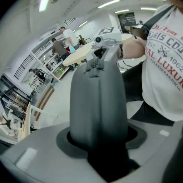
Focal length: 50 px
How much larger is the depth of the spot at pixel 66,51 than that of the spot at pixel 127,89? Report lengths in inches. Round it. 60 in
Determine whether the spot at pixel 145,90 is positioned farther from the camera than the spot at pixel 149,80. Yep
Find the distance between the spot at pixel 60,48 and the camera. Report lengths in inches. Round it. 65 in
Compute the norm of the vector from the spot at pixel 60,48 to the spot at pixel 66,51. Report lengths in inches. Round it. 12 in
